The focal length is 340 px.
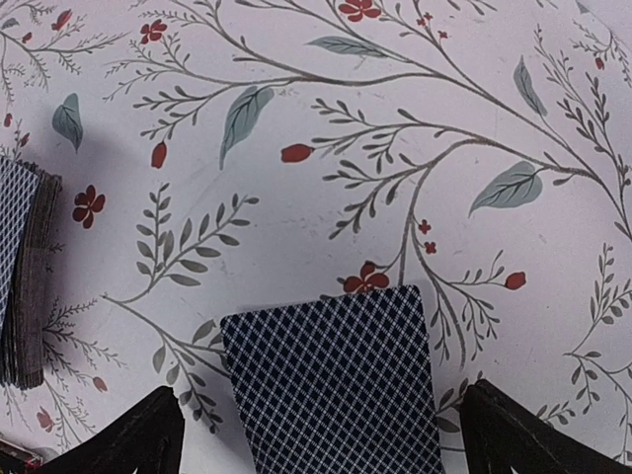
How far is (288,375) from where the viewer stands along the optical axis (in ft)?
0.31

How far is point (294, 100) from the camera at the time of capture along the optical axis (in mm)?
109

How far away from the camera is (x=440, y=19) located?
0.11 metres

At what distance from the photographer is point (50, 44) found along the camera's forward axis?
0.12 meters

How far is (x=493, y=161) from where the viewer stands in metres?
0.10

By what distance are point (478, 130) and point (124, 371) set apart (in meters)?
0.15

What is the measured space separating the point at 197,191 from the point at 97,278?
52 millimetres

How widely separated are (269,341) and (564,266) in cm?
10.4

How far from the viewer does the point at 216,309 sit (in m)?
0.10

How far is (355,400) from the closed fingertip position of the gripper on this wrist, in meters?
0.01

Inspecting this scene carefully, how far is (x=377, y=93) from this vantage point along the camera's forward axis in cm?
10.8

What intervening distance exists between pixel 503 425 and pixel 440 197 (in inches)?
2.78

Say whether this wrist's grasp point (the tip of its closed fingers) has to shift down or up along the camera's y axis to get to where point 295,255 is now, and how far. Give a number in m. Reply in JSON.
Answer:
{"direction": "up", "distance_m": 0.046}

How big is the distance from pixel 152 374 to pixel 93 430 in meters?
0.04

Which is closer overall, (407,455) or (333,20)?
(407,455)

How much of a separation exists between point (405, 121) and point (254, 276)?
7.1 centimetres

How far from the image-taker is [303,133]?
0.11m

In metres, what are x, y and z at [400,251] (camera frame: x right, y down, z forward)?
(0.026, 0.005, 0.101)

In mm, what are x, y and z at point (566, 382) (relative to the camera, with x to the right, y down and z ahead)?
(91, 54, 92)

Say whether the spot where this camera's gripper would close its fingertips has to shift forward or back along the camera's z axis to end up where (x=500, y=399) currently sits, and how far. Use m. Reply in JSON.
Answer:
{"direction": "back", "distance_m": 0.017}

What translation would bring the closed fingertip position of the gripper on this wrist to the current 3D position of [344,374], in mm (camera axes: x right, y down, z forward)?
(7, -10, 2)

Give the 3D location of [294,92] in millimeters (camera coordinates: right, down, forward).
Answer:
(-8, -49, 110)

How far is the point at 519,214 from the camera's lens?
0.330 feet
